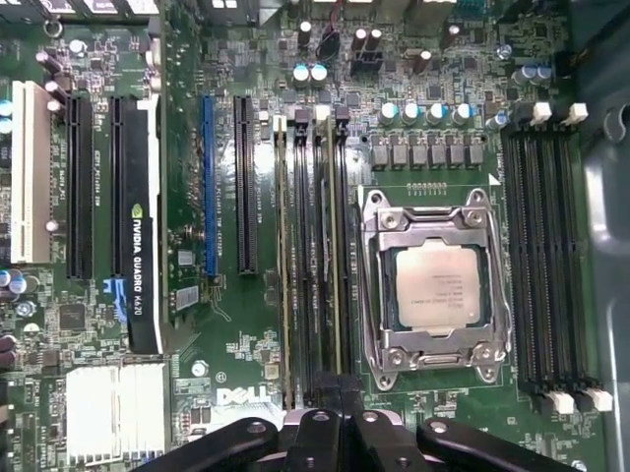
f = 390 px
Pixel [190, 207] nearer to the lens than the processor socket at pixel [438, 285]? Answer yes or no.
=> yes
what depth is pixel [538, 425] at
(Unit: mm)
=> 204 millimeters
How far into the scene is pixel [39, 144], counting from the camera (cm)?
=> 18.5 centimeters
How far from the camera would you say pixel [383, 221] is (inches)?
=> 7.8 inches
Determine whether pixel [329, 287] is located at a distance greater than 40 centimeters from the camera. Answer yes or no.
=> no
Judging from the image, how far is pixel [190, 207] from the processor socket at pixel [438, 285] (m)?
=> 0.125 meters
